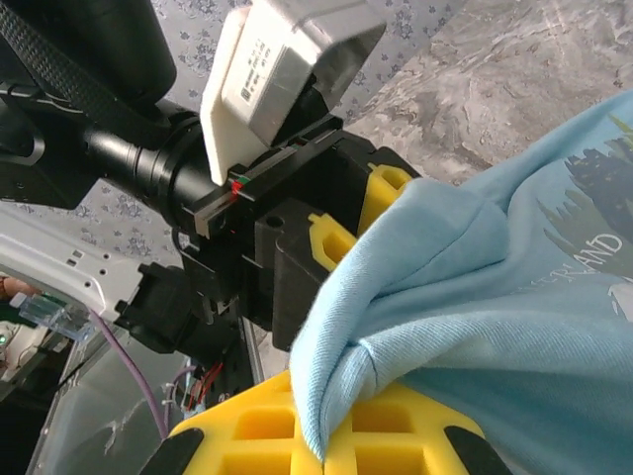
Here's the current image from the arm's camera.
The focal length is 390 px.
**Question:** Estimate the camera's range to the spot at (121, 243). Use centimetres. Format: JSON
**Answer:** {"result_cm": 72.7}

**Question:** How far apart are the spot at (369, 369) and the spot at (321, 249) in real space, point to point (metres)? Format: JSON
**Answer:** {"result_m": 0.065}

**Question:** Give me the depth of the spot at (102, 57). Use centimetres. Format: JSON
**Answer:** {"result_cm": 14.5}

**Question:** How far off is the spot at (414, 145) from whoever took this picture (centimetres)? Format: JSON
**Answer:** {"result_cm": 49.2}

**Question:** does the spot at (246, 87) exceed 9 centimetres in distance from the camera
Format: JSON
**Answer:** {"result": true}

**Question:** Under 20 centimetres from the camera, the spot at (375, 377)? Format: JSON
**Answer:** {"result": true}

